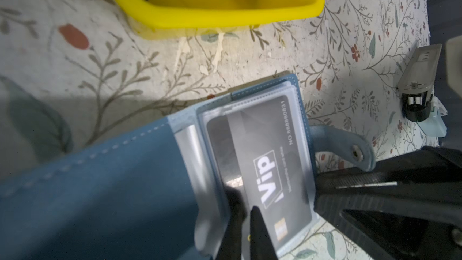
In the real world, the longest dimension of the black VIP credit card seen at (x=253, y=142) is about 7.9 cm.
From the lens, the black VIP credit card seen at (x=253, y=142) is about 9.6 cm away.
